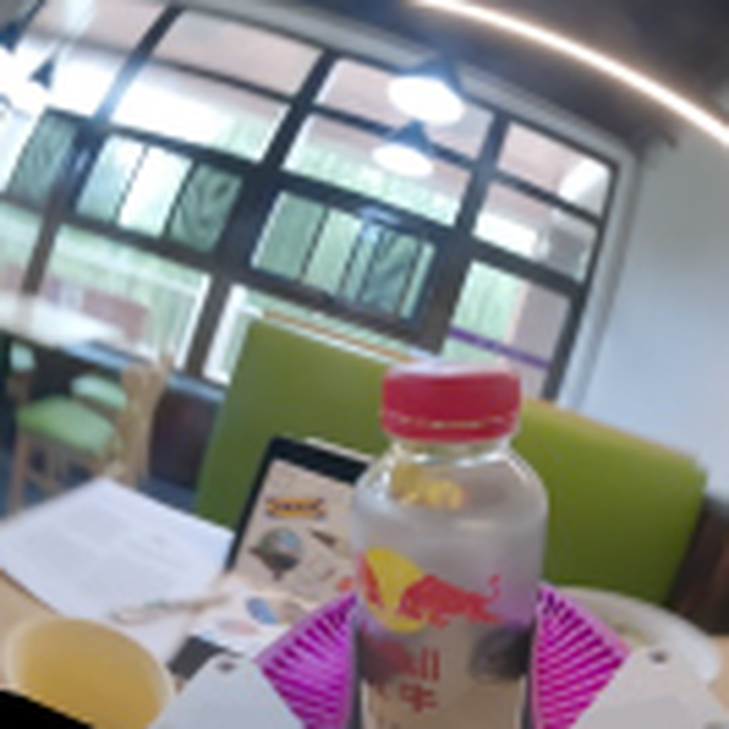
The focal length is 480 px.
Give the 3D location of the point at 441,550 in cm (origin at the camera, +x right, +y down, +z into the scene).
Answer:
(1.5, 3.7, 9.0)

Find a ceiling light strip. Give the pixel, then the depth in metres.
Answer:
(633, 79), 0.790 metres

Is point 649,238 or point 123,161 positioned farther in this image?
point 123,161

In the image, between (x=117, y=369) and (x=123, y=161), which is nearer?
(x=117, y=369)

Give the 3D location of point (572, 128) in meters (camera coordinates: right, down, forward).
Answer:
(1.372, -1.688, 2.826)

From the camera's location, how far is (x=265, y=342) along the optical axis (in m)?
1.13

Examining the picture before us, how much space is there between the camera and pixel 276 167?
2.88 meters

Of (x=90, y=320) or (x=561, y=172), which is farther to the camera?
(x=561, y=172)

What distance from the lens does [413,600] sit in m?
0.09

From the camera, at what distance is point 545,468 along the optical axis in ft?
3.54

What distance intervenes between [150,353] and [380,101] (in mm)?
2222

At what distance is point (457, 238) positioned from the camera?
2.97 meters

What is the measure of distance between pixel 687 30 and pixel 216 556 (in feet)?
8.97

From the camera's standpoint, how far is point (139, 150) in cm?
270.3

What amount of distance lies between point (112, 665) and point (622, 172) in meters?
3.62

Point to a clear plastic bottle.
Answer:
(452, 600)

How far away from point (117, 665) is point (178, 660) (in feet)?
0.36

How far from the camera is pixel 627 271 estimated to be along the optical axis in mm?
2474

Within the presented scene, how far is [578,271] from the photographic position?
300.7 cm

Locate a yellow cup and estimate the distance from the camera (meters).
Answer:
(84, 665), 0.184 meters
